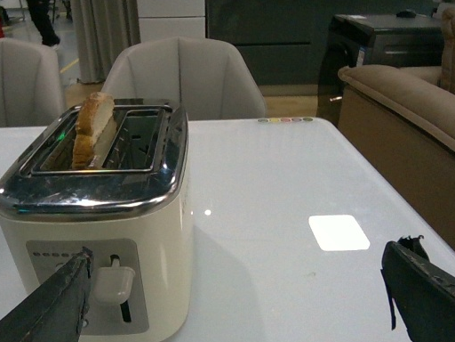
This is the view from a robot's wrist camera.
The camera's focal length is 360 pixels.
The lever measures twenty-six millimetres across.
Comparing the lever and the sofa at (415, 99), the more distant object is the sofa.
Between the lever at (115, 281) and the sofa, the distance is one thousand two hundred ninety-five millimetres.
